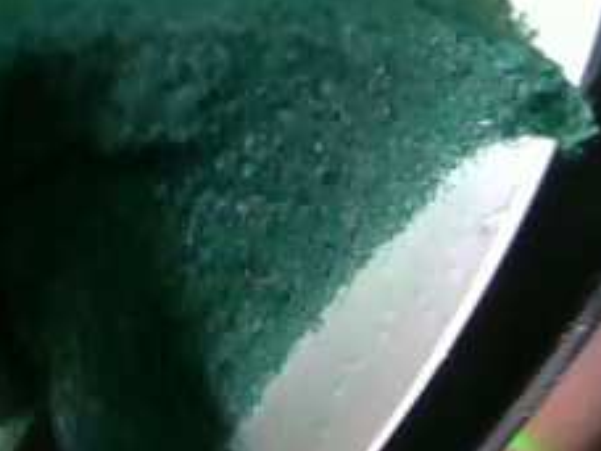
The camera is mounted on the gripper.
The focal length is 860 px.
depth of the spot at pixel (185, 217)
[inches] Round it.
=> Around 3 inches.
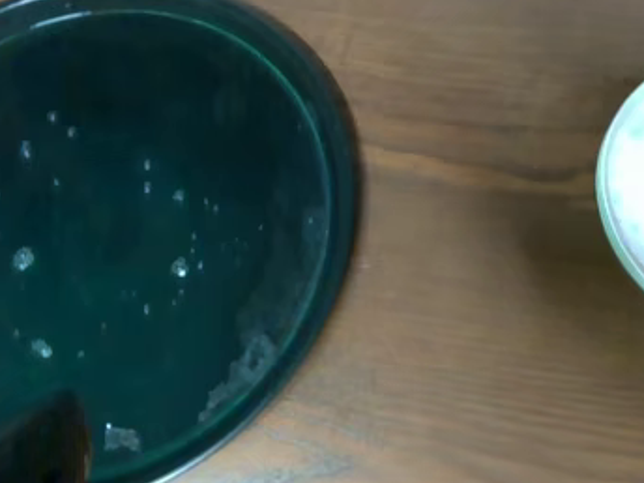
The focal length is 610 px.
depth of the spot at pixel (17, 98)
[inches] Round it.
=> Around 18 inches.
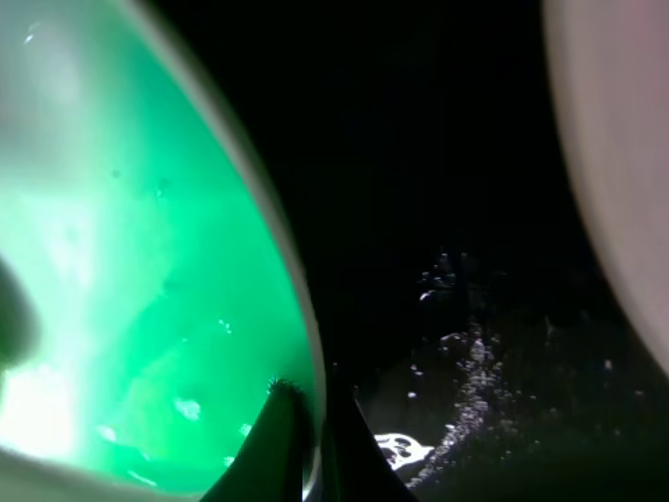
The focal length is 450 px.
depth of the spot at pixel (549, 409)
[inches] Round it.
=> Around 3 inches.
